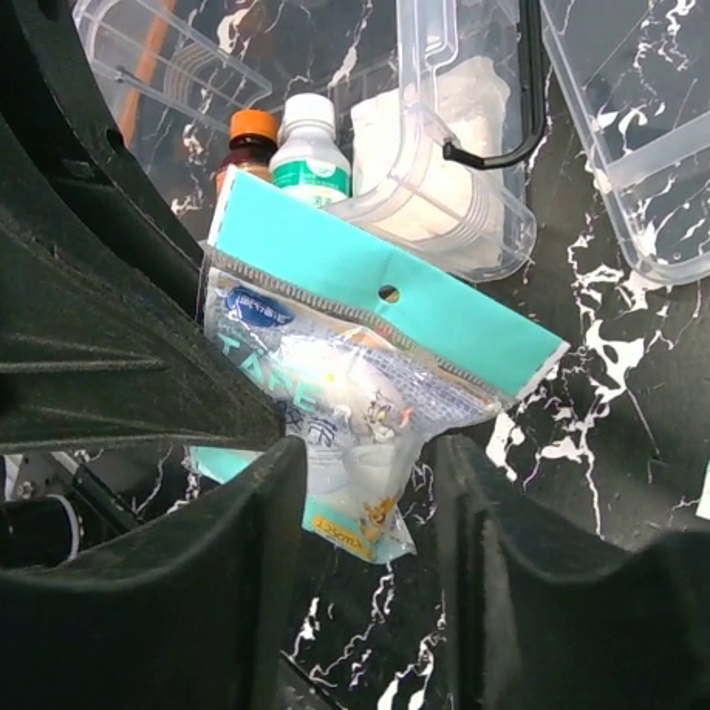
For alignment with the orange cap, would you move the gripper left or right?
left
how far do I still have to push forward to be even with the orange cap
approx. 27.2 cm
